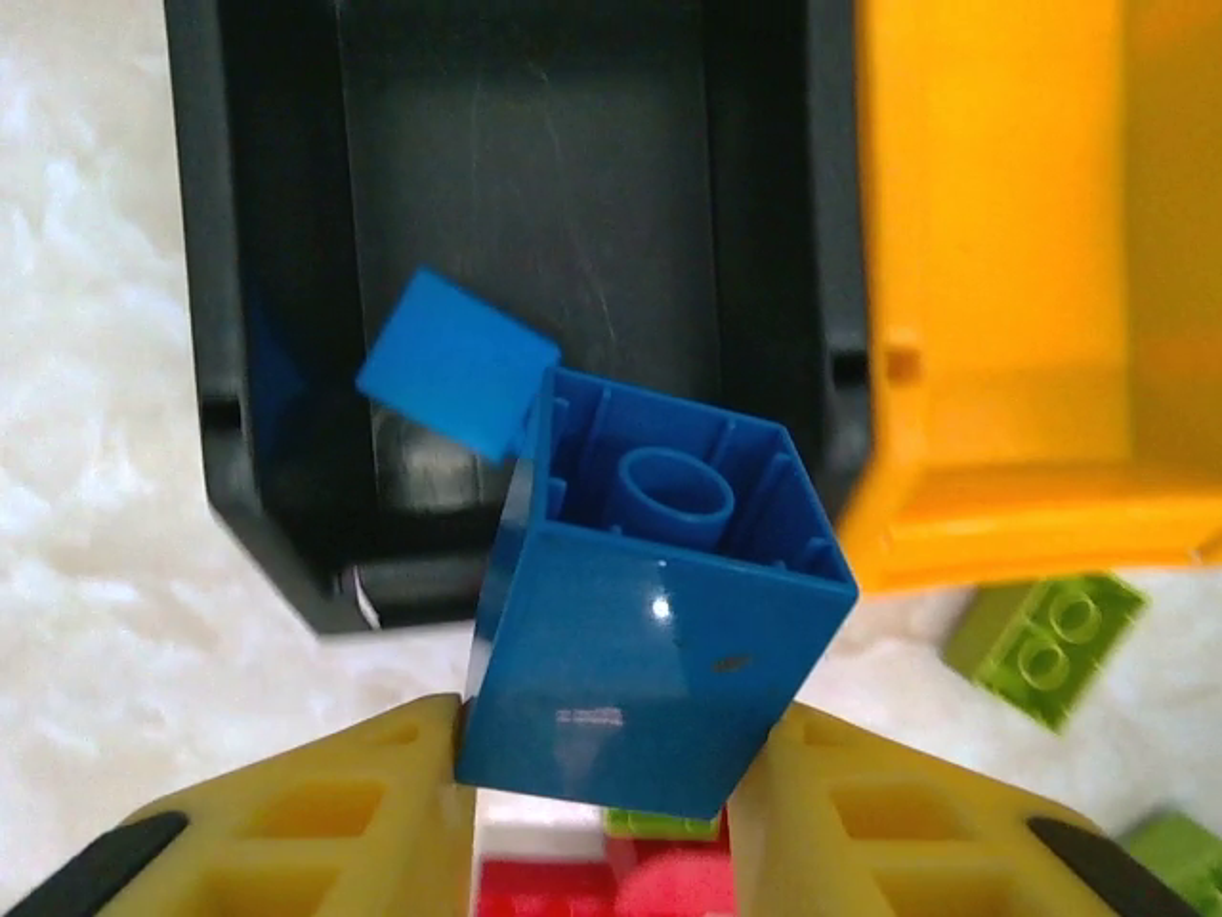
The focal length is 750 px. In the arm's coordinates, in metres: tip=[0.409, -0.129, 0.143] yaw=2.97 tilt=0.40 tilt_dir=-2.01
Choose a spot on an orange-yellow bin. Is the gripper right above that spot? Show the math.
Orange-yellow bin: at (1041, 134)
Spot straight below the gripper: (604, 739)
Offset right in the picture ≈ 0.137 m
Offset up in the picture ≈ 0.121 m
Picture right, in the arm's axes = (cos(yaw), sin(yaw)) = (cos(2.97), sin(2.97)) = (-0.985, 0.171)
Picture up, in the arm's axes = (-sin(yaw), cos(yaw)) = (-0.171, -0.985)
Move = offset right · picture right + offset up · picture up = 0.137 · (-0.985, 0.171) + 0.121 · (-0.171, -0.985) = (-0.156, -0.096) m
Target = tip + move = (0.409, -0.129) + (-0.156, -0.096) = (0.253, -0.225) m
Length of the move = √((-0.156)² + (-0.096)²) = 0.183 m
Lined up (within 0.02 m)? 0.183 ≥ 0.02, so no
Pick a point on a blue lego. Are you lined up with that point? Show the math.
Blue lego: at (669, 583)
Spot straight below the gripper: (604, 739)
Offset right in the picture ≈ 0.004 m
Offset up in the picture ≈ 0.024 m
Picture right, in the arm's axes = (cos(yaw), sin(yaw)) = (cos(2.97), sin(2.97)) = (-0.985, 0.171)
Picture up, in the arm's axes = (-sin(yaw), cos(yaw)) = (-0.171, -0.985)
Move = offset right · picture right + offset up · picture up = 0.004 · (-0.985, 0.171) + 0.024 · (-0.171, -0.985) = (-0.008, -0.023) m
Target = tip + move = (0.409, -0.129) + (-0.008, -0.023) = (0.401, -0.152) m
Length of the move = √((-0.008)² + (-0.023)²) = 0.024 m
Lined up (within 0.02 m)? 0.024 ≥ 0.02, so no
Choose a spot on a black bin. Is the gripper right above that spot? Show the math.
Black bin: at (625, 170)
Spot straight below the gripper: (604, 739)
Offset right in the picture ≈ 0.019 m
Offset up in the picture ≈ 0.107 m
Picture right, in the arm's axes = (cos(yaw), sin(yaw)) = (cos(2.97), sin(2.97)) = (-0.985, 0.171)
Picture up, in the arm's axes = (-sin(yaw), cos(yaw)) = (-0.171, -0.985)
Move = offset right · picture right + offset up · picture up = 0.019 · (-0.985, 0.171) + 0.107 · (-0.171, -0.985) = (-0.037, -0.102) m
Target = tip + move = (0.409, -0.129) + (-0.037, -0.102) = (0.372, -0.231) m
Length of the move = √((-0.037)² + (-0.102)²) = 0.109 m
Lined up (within 0.02 m)? 0.109 ≥ 0.02, so no
